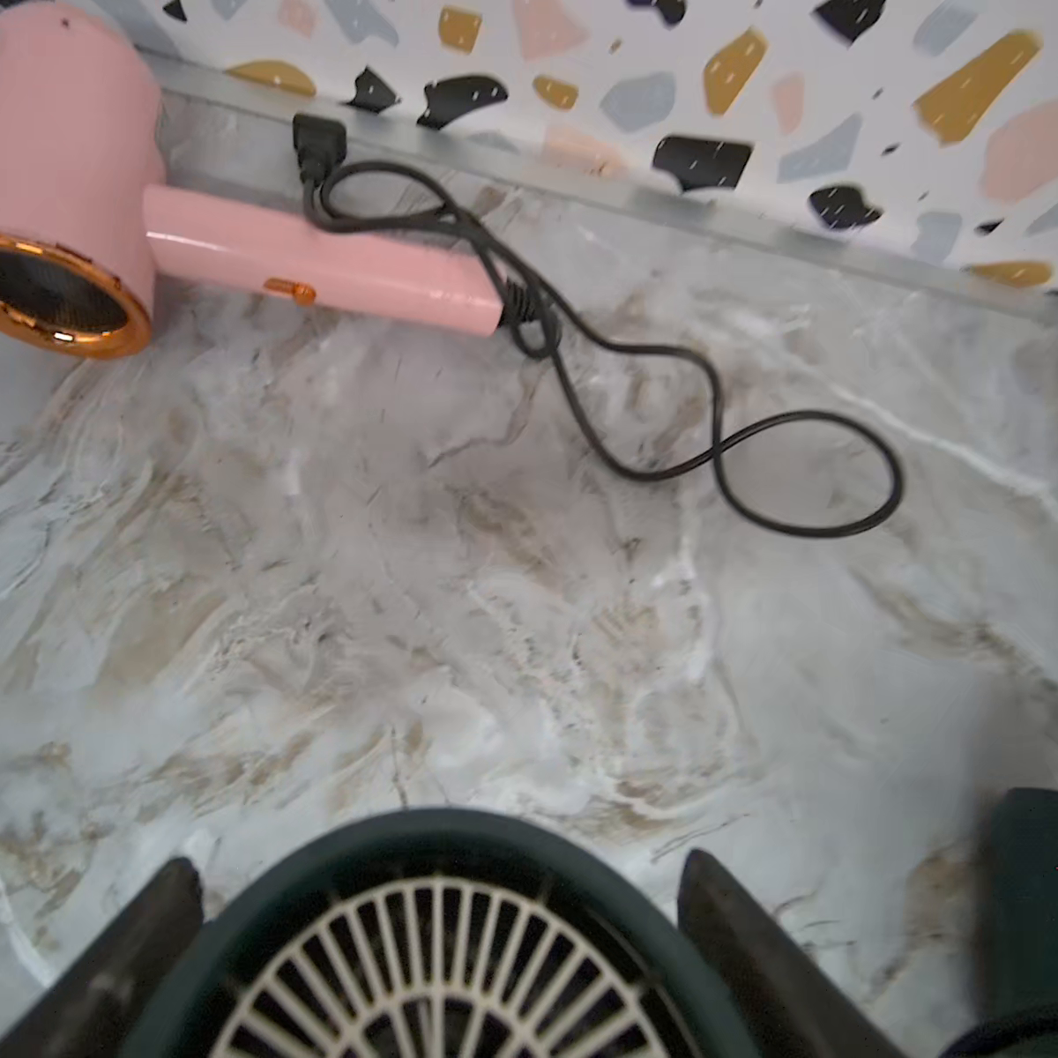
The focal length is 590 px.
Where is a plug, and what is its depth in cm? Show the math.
Pixel: (319, 134)
Endpoints: (318, 116), (322, 182)
Span in pixels = sqrt((322 - 318)**2 + (182 - 116)**2) = 66 px
Real span ~ 3.6 cm
Depth = focal length * real span / span in pixels = 590 * 3.6 / 66 = 32.2 cm
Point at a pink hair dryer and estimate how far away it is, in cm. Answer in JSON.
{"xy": [66, 226], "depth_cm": 22.2}
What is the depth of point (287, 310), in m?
0.302
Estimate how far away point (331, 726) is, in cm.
26.3
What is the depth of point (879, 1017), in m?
0.279
